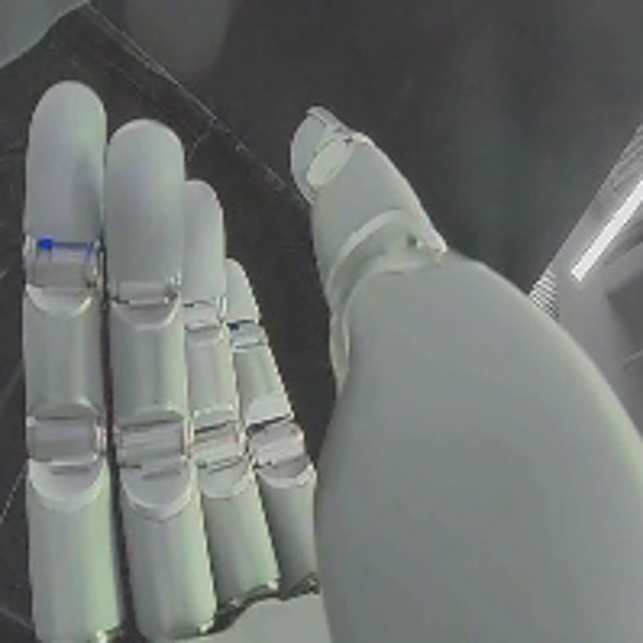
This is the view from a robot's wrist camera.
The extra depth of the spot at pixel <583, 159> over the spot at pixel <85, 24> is 371 millimeters.
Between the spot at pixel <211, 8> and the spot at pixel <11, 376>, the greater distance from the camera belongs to the spot at pixel <211, 8>.
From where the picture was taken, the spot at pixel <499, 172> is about 1175 millimeters away.
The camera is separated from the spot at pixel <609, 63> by 1027 millimeters.
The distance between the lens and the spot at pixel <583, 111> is 1097 millimeters.
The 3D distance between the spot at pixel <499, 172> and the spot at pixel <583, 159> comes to 301 millimeters.
